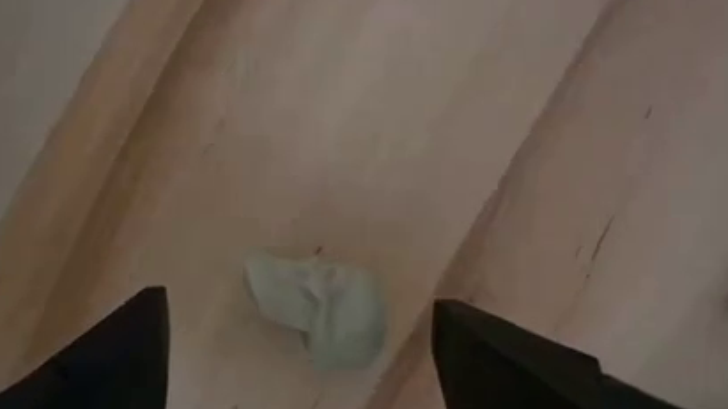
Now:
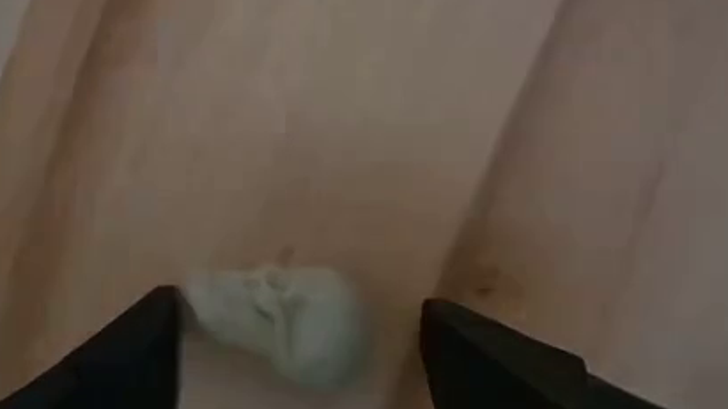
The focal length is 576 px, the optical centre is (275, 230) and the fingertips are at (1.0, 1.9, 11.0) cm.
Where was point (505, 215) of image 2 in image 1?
[498, 238]
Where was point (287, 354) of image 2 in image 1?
[327, 333]
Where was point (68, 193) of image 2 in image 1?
[137, 176]
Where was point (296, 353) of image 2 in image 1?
[334, 332]
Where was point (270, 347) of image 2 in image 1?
[310, 326]
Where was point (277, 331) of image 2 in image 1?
[320, 313]
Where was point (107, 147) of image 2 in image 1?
[179, 138]
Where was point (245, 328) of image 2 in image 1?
[289, 308]
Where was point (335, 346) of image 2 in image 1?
[365, 329]
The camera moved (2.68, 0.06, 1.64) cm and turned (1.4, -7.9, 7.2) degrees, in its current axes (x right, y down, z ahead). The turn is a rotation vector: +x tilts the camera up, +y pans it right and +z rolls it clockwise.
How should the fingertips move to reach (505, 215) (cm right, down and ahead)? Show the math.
Match in image 1: (498, 238)
Lens distortion: small
Corrected for the turn = (498, 238) rotated by (-1.4, 7.9, -7.2) degrees = (595, 218)
Parallax in x = 595 - 505 = 90 px
Pixels from centre = 595 - 275 = 320 px
Depth = (focal length * move right - pixels from centre * move ahead) / parallax = (576 * 2.68 - 320 * 1.64) / 90 = (1543.68 - 524.8) / 90 = 1018.88 / 90 = 11.3 cm
Right of the camera = (x - centre x) * depth / focal length = (505 - 275) * 11.3 / 576 = 4.5 cm
Down from the camera = (y - centre y) * depth / focal length = (215 - 230) * 11.3 / 576 = -0.3 cm
Offset = (right, down, depth) - fingertips = (4.5, -0.3, 11.3) - (1.0, 1.9, 11.0) = (3.5, -2.2, 0.3) cm
Between the fingers? no
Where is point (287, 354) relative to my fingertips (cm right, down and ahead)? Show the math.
Match in image 1: (327, 333)
Lens distortion: small
Corrected for the turn = (327, 333) rotated by (-1.4, 7.9, -7.2) degrees = (423, 338)
Parallax in x = 423 - 287 = 136 px
Pixels from centre = 423 - 275 = 148 px
Depth = (focal length * move right - pixels from centre * move ahead) / parallax = (576 * 2.68 - 148 * 1.64) / 136 = (1543.68 - 242.72) / 136 = 1300.96 / 136 = 9.6 cm
Right of the camera = (x - centre x) * depth / focal length = (287 - 275) * 9.6 / 576 = 0.2 cm
Down from the camera = (y - centre y) * depth / focal length = (354 - 230) * 9.6 / 576 = 2.1 cm
Offset = (right, down, depth) - fingertips = (0.2, 2.1, 9.6) - (1.0, 1.9, 11.0) = (-0.8, 0.2, -1.4) cm
Between the fingers? yes
